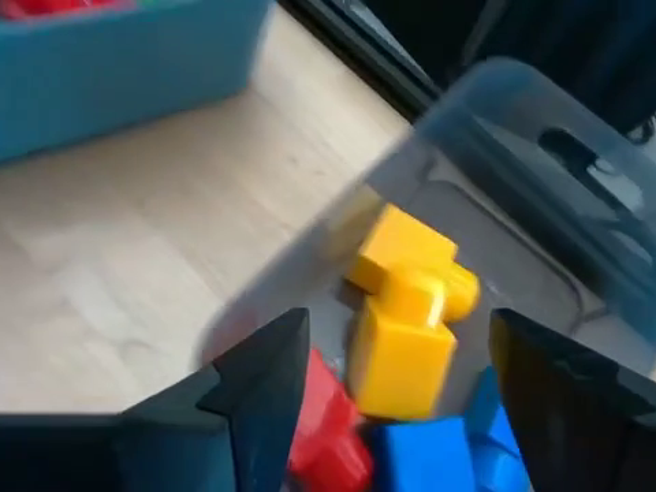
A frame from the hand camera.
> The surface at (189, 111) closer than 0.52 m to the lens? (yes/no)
Yes.
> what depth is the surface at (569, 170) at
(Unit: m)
Around 0.220 m.
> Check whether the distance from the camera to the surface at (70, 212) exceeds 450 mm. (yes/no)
No.
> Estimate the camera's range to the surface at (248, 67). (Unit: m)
Around 0.242 m.
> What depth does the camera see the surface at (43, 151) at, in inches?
Around 8.7 in.
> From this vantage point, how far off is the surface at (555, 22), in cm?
Around 112.4 cm.
